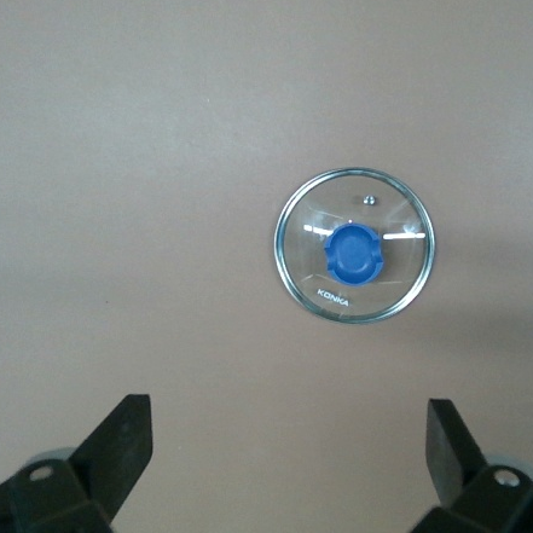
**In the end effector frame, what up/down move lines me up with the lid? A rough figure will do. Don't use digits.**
up thirty-nine millimetres

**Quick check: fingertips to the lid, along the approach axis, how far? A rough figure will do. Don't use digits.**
two hundred ninety-five millimetres

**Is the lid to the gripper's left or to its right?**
right

